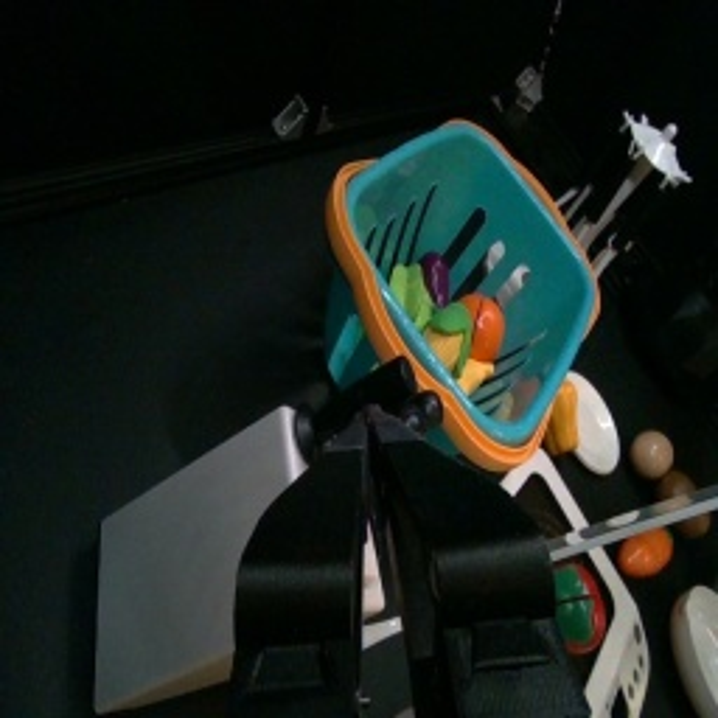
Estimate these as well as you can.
Prompt: Say which is nearer to the lens: the spot at (x=607, y=290) or the spot at (x=122, y=483).
Response: The nearer one is the spot at (x=122, y=483).

Prompt: Tell me the distance from the viewpoint to the spot at (x=136, y=298).
Response: Close to 43.3 cm.

Prompt: For my depth test, please say which of the spot at (x=295, y=93) and the spot at (x=559, y=506) is the farther object.
Response: Probably the spot at (x=295, y=93).

Prompt: At what distance from the camera does the spot at (x=262, y=380) appear?
Response: That's 45.4 cm.

Prompt: depth from camera for the spot at (x=682, y=652)
Response: Looks like 46.9 cm.

